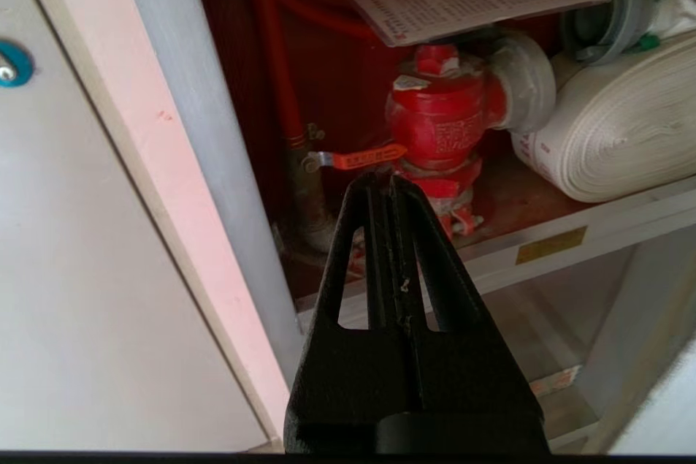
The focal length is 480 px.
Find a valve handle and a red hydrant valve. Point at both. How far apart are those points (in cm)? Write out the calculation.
Valve handle: at (364, 156), depth ~ 47.0 cm
Red hydrant valve: at (440, 117), depth ~ 46.0 cm
Gap across the image ~ 8.3 cm
Depth gap = 47.0 - 46.0 = 1.0 cm
Straight-line distance = sqrt(gap across the image**2 + depth gap**2) = sqrt(8.3**2 + 1.0**2) = 8.4 cm
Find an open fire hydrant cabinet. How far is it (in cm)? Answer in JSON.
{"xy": [218, 128], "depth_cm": 34.6}
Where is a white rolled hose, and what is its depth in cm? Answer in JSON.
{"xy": [656, 109], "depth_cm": 54.4}
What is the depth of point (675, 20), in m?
0.498
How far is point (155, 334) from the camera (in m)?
0.803
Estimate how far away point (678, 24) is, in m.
0.500
